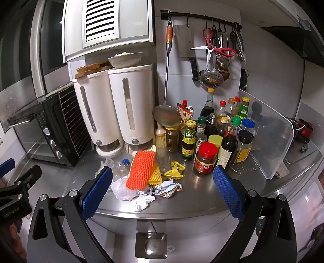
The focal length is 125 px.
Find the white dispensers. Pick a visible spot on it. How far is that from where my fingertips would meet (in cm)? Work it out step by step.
Where the fingertips would meet: at (162, 167), depth ≈ 12.9 cm
White dispensers: at (129, 107), depth ≈ 43.1 cm
Forward = object depth - fingertip depth = 43.1 - 12.9 = 30.2 cm
Right of the fingertips ≈ -11.5 cm
Down from the fingertips ≈ -12.8 cm
Distance = √(forward² + right² + down²) = √(30.2² + (-11.5)² + (-12.8)²) = 34.8 cm
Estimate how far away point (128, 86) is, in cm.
38.7
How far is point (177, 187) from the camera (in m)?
0.377
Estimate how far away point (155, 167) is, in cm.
42.1
